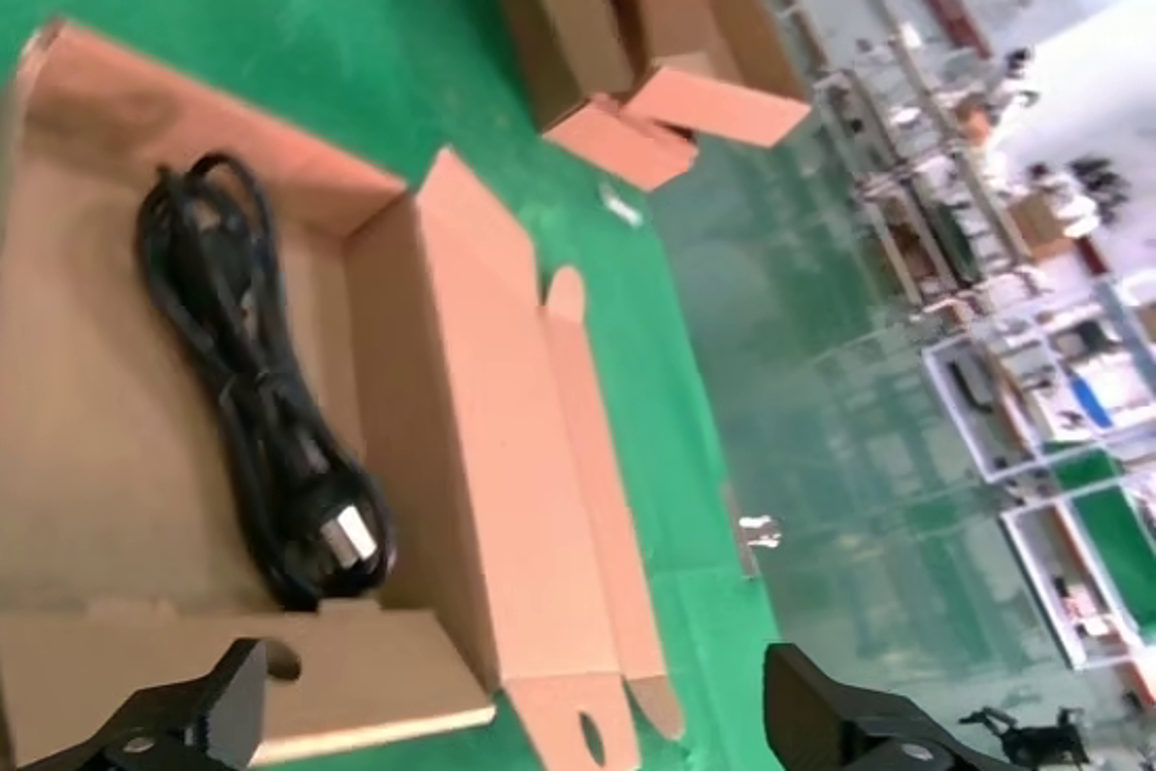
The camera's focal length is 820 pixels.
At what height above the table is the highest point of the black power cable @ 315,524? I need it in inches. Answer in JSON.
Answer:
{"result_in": 2}
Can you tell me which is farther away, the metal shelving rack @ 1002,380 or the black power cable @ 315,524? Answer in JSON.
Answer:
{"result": "metal shelving rack"}
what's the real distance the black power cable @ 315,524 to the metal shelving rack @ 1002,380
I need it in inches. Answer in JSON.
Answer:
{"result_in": 193}
